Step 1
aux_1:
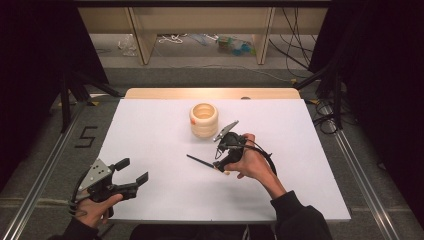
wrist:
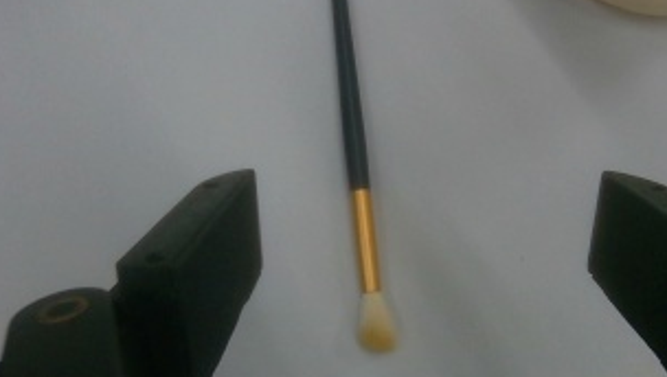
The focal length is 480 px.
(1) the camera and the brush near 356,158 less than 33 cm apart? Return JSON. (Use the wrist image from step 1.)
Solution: {"result": true}
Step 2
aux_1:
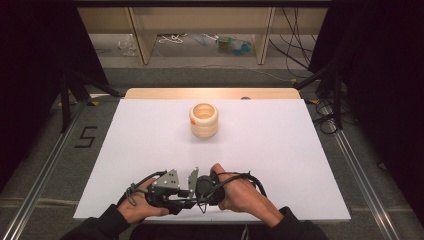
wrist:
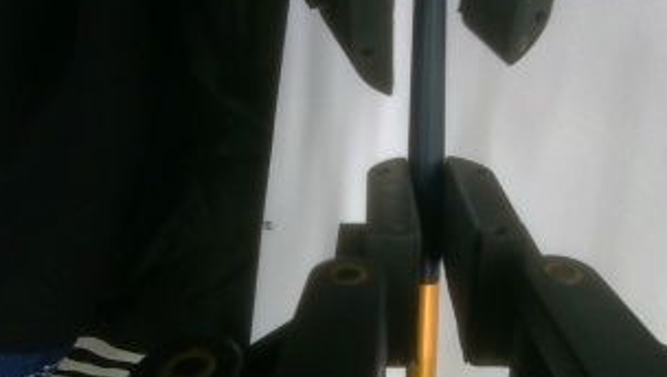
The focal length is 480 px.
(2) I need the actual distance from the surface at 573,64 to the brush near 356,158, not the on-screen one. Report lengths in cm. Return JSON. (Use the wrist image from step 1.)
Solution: {"result_cm": 9.8}
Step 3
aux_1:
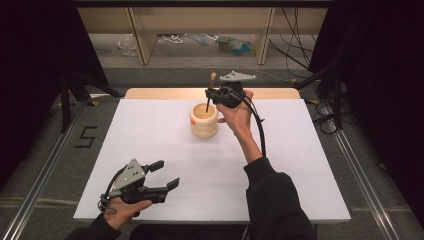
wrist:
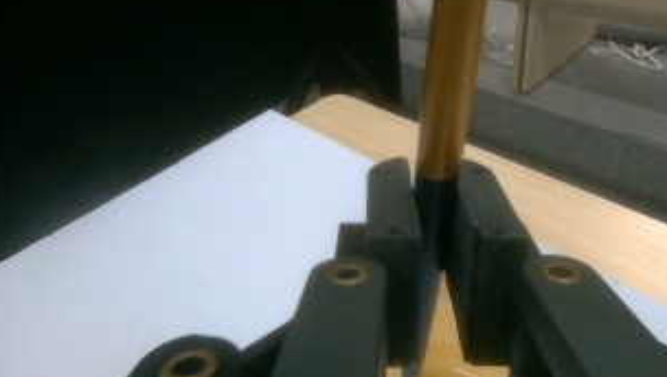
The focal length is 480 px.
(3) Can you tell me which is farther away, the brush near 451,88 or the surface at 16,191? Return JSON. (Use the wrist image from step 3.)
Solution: {"result": "surface at 16,191"}
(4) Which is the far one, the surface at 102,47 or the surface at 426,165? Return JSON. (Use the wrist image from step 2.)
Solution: {"result": "surface at 102,47"}
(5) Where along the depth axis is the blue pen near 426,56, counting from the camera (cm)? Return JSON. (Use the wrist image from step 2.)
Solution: {"result_cm": 8.4}
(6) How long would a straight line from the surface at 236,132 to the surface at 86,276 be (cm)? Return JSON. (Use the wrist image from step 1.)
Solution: {"result_cm": 7.1}
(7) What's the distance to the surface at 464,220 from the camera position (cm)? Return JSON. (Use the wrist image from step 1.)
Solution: {"result_cm": 17.4}
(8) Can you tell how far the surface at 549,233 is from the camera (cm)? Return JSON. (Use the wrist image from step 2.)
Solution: {"result_cm": 17.5}
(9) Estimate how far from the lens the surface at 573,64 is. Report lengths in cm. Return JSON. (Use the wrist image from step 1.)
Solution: {"result_cm": 18.4}
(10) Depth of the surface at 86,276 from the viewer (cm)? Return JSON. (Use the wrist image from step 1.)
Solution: {"result_cm": 17.5}
